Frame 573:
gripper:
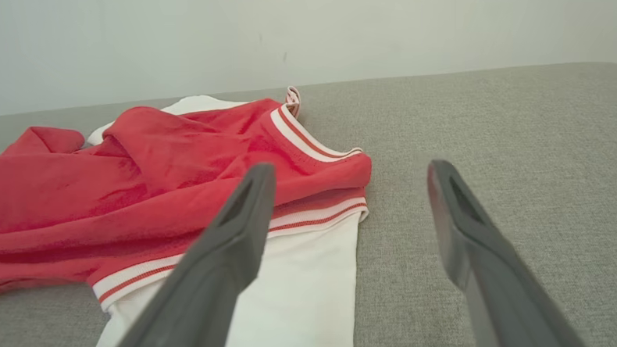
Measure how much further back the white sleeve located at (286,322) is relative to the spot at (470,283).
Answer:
Approx. 13.0 cm
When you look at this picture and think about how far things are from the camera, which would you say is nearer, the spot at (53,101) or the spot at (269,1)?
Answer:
The spot at (269,1)
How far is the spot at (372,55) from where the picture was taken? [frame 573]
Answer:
Approx. 62.8 cm
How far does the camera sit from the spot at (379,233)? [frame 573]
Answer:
Approx. 24.1 cm
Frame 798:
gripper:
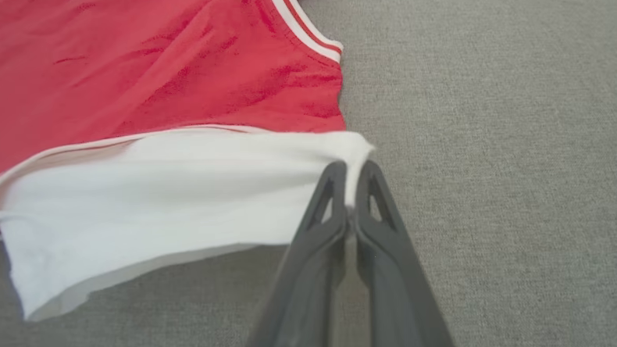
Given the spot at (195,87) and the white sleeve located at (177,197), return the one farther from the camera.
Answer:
The spot at (195,87)
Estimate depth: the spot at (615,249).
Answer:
Approx. 15.0 cm
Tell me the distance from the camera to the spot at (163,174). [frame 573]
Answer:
Approx. 28.5 cm
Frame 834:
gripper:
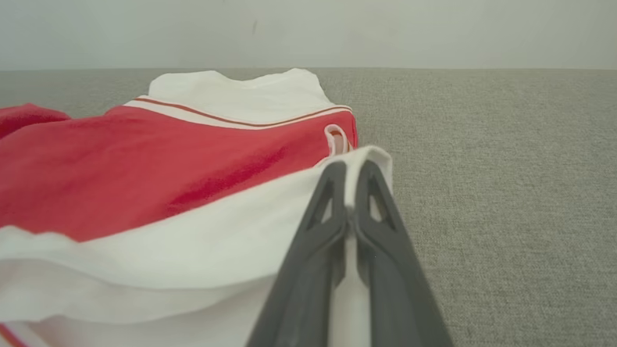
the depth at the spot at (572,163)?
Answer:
Approx. 21.2 cm
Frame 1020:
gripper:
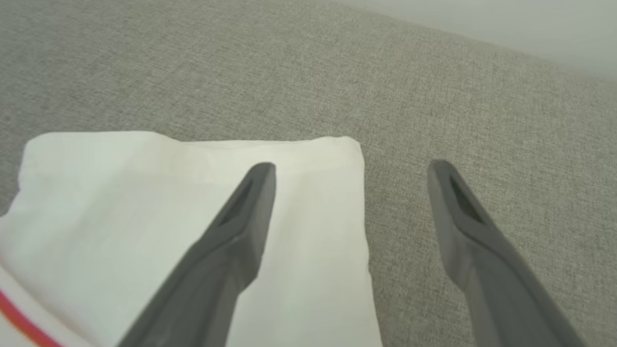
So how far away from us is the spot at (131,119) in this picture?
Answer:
Approx. 19.1 cm
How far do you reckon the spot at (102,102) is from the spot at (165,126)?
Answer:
Approx. 3.7 cm
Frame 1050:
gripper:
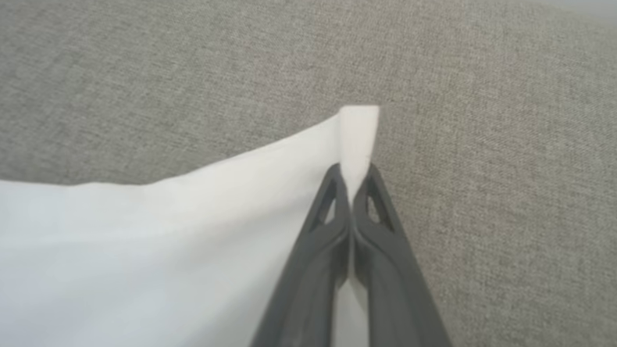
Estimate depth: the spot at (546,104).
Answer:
Approx. 13.6 cm
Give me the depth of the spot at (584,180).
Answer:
Approx. 11.9 cm
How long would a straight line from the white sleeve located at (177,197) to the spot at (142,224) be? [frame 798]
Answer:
Approx. 1.6 cm
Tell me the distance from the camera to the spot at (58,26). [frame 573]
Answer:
Approx. 68.1 cm
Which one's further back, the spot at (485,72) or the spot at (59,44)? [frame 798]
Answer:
The spot at (59,44)
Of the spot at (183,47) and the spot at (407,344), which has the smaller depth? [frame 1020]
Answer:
The spot at (407,344)
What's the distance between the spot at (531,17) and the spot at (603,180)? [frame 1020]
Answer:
Approx. 24.0 cm
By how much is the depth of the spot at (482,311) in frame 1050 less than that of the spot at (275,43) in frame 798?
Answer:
15.6 cm
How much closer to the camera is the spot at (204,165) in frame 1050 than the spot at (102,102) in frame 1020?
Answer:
6.6 cm
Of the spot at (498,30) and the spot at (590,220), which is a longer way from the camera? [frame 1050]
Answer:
The spot at (498,30)
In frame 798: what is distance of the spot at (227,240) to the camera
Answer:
Approx. 13.9 cm
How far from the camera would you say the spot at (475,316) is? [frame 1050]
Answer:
Approx. 10.2 cm
